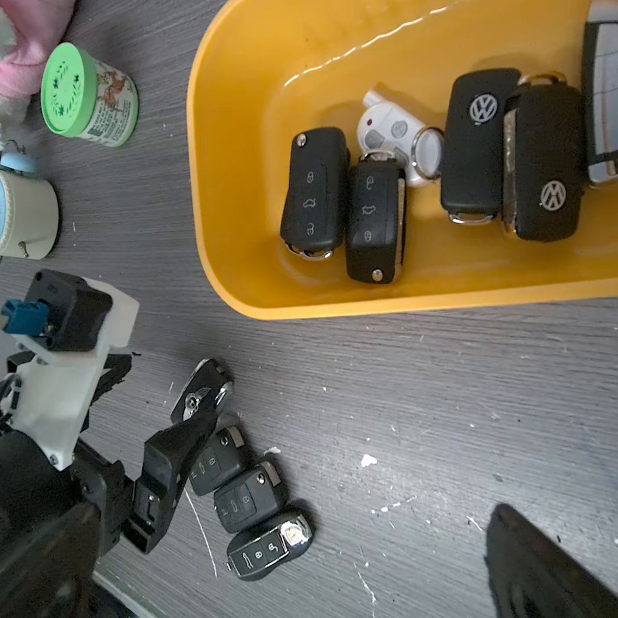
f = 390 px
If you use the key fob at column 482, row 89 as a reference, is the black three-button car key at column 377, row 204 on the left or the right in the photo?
Left

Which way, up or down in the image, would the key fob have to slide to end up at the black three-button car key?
Down

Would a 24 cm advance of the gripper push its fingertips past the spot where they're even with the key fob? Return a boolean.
True

